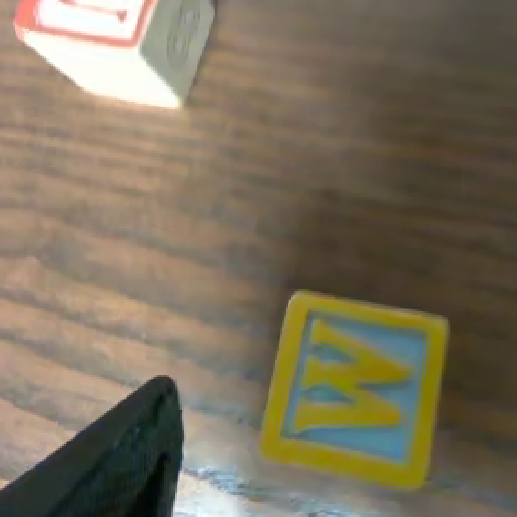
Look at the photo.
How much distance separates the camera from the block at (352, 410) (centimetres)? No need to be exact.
10 centimetres.

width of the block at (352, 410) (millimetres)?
29 millimetres.

